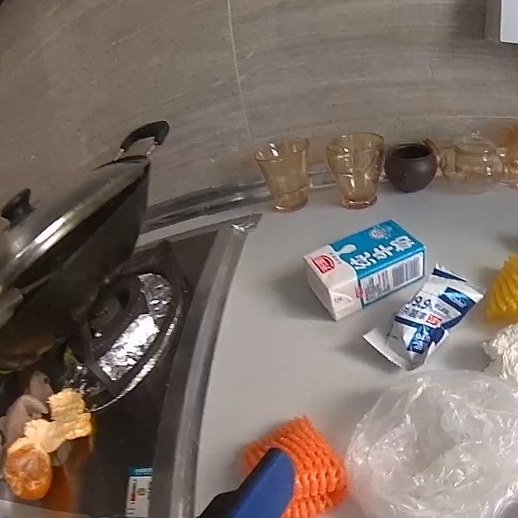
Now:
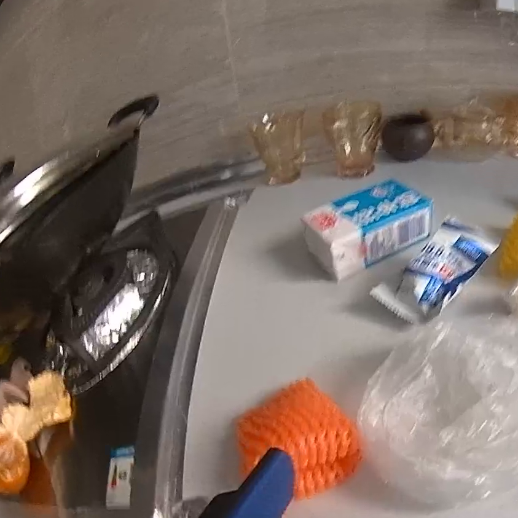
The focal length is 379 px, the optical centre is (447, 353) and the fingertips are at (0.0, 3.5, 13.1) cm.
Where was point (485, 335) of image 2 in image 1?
[460, 389]
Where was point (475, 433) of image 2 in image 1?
[444, 479]
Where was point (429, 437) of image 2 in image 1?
[405, 478]
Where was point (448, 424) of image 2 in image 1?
[421, 469]
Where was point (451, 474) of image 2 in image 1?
[421, 513]
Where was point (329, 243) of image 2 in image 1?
[327, 286]
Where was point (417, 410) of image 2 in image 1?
[398, 453]
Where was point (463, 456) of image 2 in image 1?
[432, 498]
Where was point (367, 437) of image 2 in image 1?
[352, 475]
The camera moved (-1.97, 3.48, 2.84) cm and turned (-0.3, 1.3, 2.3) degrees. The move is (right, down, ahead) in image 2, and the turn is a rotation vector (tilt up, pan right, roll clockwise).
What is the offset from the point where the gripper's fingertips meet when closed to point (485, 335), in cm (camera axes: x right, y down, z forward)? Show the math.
Match in image 1: (460, 389)
Lens distortion: small
With the camera's turn undone = (460, 389) rotated by (0.3, -1.3, -2.3) degrees = (453, 387)
Shift in y = 387 - 335 = 52 px
Pixels from centre = 387 - 353 = 34 px
Depth = (focal length · move down - pixels from centre · move ahead) / shift = (379 · 3.48 - 34 · 2.84) / 52 = (1318.92 - 96.56) / 52 = 1222.36 / 52 = 23.5 cm
Right of the camera = (x - centre x) · depth / focal length = (485 - 447) · 23.5 / 379 = 2.4 cm
Down from the camera = (y - centre y) · depth / focal length = (335 - 353) · 23.5 / 379 = -1.1 cm
Offset = (right, down, depth) - fingertips = (2.4, -1.1, 23.5) - (0.0, 3.5, 13.1) = (2.4, -4.6, 10.4) cm
Is that point where the fingertips would close? no
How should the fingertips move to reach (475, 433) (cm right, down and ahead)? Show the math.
Match in image 1: (444, 479)
Lens distortion: too large to triangulate
Depth by eye ≈ 20.6 cm
Right of the camera = (x - centre x) · depth / focal length = (475 - 447) · 20.6 / 379 = 1.5 cm
Down from the camera = (y - centre y) · depth / focal length = (433 - 353) · 20.6 / 379 = 4.3 cm
Offset = (right, down, depth) - fingertips = (1.5, 4.3, 20.6) - (0.0, 3.5, 13.1) = (1.5, 0.8, 7.5) cm
Is that point where the fingertips would close? no
